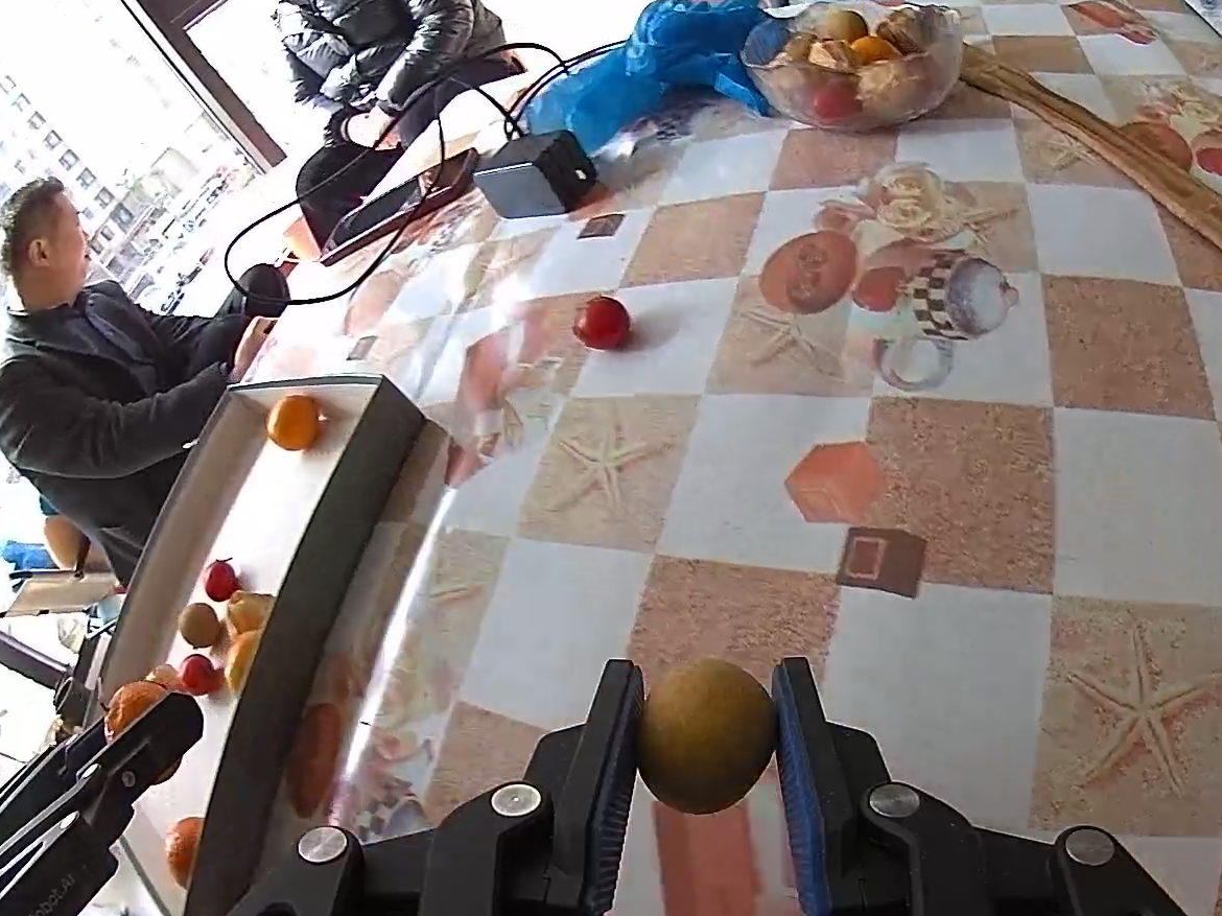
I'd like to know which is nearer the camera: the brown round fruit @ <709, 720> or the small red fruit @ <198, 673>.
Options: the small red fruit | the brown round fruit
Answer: the brown round fruit
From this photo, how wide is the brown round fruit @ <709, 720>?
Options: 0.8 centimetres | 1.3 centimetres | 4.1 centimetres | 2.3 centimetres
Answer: 2.3 centimetres
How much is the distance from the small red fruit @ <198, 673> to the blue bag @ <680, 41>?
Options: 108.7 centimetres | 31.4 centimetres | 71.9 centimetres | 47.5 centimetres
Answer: 47.5 centimetres
